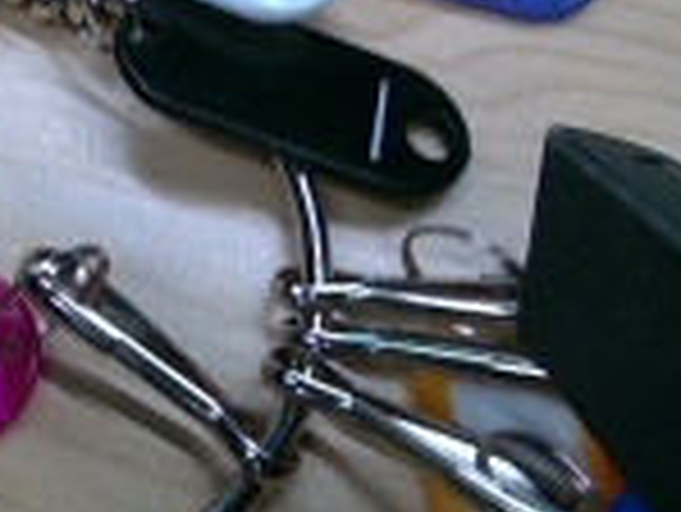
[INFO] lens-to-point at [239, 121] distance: 123 millimeters
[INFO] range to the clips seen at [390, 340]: 118 millimeters
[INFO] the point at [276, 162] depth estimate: 128 millimeters
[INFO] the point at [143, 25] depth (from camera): 124 millimeters
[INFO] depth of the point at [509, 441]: 117 millimeters
